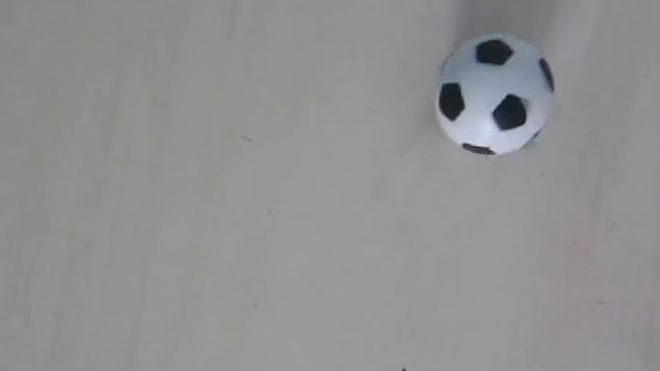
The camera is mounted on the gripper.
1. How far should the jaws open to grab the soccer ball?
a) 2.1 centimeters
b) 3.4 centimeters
b
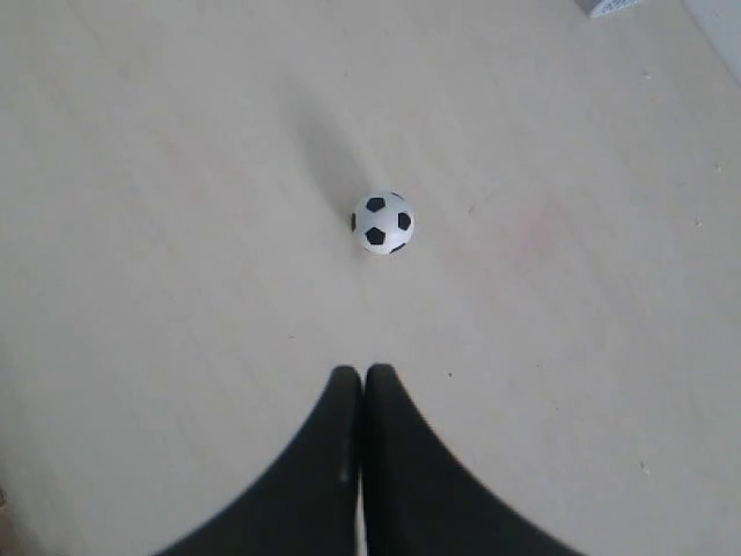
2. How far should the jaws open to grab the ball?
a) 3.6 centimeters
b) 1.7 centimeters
a
